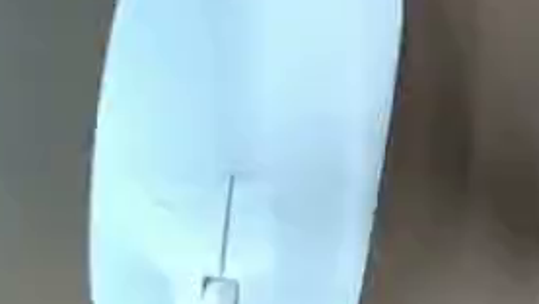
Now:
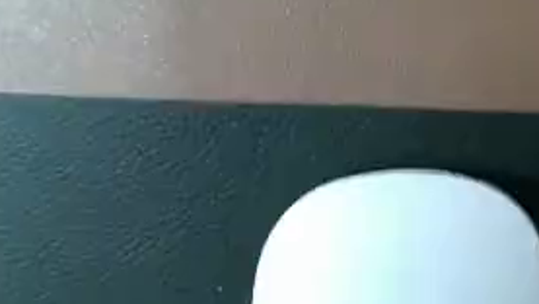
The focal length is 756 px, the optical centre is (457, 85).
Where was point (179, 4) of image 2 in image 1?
out of view
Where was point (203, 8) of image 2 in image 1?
out of view
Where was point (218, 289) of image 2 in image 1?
out of view
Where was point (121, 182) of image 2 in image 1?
out of view
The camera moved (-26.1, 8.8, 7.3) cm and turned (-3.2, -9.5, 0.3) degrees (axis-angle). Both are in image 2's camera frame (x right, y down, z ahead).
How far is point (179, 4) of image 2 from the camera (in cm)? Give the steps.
Match in image 1: out of view, so can't triangulate
Depth by eye ~ 15.2 cm
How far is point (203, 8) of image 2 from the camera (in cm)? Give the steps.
Match in image 1: out of view, so can't triangulate
Depth by eye ~ 15.1 cm
